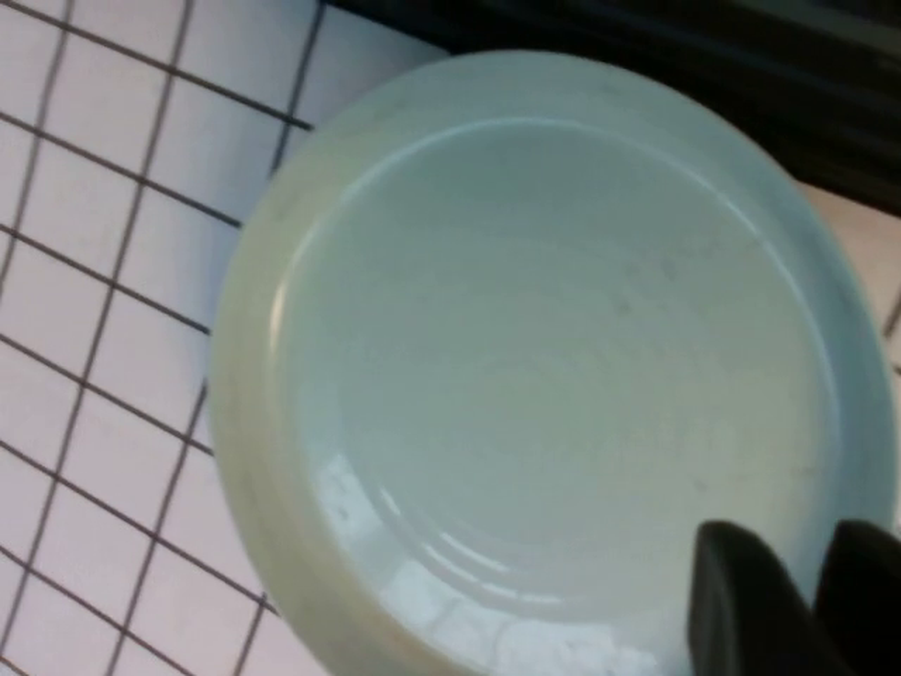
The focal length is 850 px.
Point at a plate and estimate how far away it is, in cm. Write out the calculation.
Pixel: (548, 338)
Edges: (211, 364), (884, 364)
Apparent size = 884 - 211 = 673 px
Physical size: about 21.8 cm
Depth = focal length * physical size / apparent size = 850 * 21.8 / 673 = 27.5 cm
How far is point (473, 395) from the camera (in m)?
0.292
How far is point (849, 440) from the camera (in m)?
0.251
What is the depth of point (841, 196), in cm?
25.0
